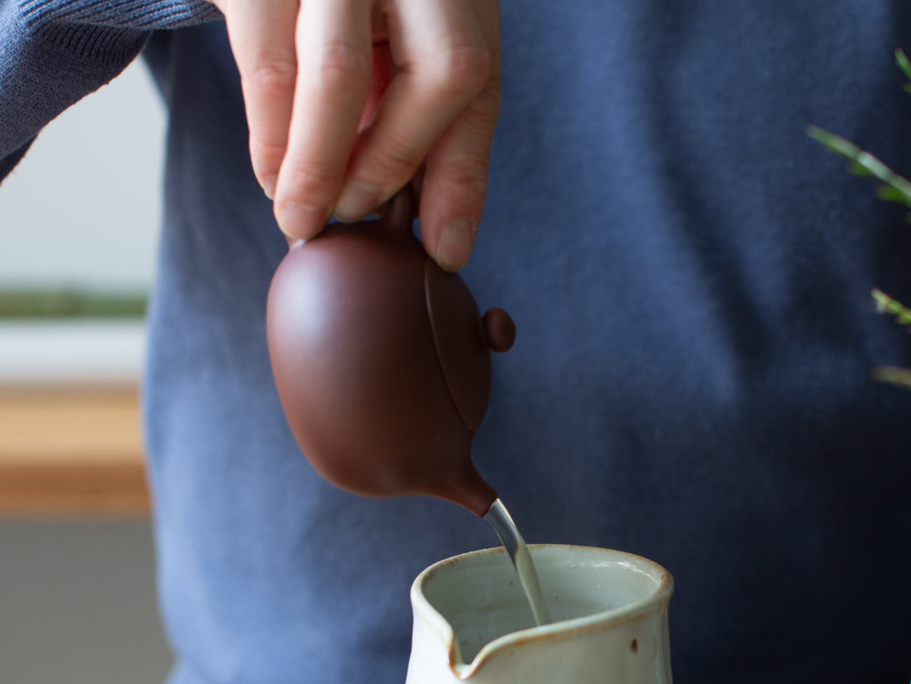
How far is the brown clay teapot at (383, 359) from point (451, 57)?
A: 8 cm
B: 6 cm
A

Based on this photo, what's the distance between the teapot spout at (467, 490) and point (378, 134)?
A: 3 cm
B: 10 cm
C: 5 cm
B

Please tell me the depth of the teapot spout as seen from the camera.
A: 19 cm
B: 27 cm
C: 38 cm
C

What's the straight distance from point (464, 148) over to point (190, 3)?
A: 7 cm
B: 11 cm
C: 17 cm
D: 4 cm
B

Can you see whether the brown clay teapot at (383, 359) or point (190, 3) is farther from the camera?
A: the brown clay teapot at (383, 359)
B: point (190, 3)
B

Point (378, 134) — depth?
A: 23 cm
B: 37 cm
B

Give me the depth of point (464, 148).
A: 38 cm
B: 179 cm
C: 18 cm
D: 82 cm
A

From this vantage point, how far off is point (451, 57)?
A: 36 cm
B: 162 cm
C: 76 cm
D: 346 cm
A

